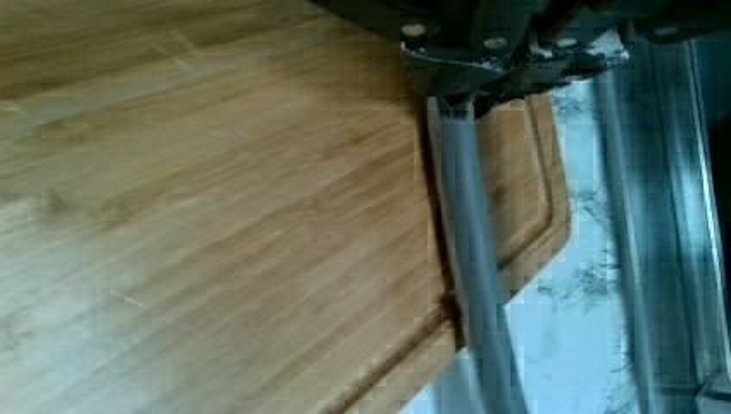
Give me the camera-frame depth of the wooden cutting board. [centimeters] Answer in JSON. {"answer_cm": 15.1}
